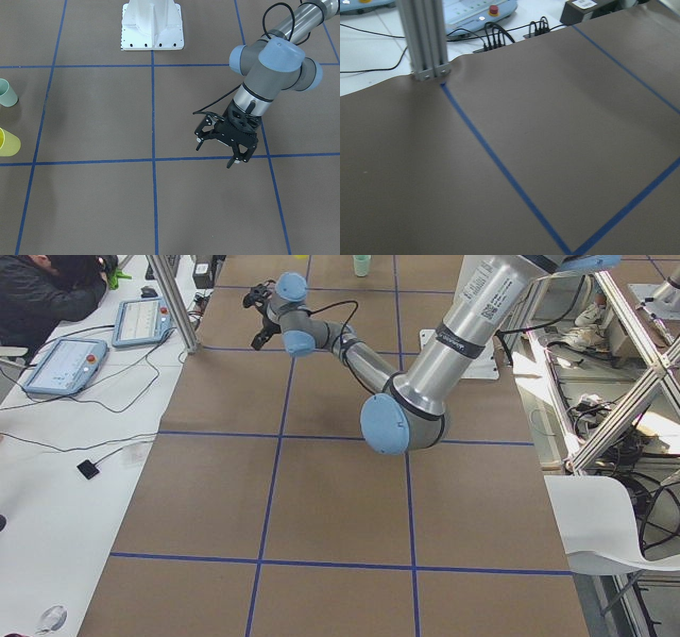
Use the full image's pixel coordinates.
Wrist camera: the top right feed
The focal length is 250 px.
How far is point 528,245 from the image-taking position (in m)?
0.325

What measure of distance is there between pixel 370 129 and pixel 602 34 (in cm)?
58.3

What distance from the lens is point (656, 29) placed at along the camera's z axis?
2.288 ft

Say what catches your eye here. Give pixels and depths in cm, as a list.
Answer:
- aluminium post (422, 38): 39.7 cm

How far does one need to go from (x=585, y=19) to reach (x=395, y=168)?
2.342ft

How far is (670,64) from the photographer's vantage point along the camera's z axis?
60.7cm

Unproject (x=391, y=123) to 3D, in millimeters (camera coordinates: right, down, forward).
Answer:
(-192, -8, 401)

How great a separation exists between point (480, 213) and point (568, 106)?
0.853 ft

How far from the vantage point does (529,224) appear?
34.1cm

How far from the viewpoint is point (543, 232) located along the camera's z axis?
33.7 centimetres

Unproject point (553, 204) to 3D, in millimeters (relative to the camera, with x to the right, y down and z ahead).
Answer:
(63, 112, 361)

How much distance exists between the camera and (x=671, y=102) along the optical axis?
0.529 metres

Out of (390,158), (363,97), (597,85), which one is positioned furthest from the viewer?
(597,85)

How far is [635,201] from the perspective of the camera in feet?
1.256

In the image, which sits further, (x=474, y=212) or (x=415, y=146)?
(x=415, y=146)

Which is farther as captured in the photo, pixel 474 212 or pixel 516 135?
pixel 516 135

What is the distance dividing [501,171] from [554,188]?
85mm

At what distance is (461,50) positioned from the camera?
68.2 centimetres
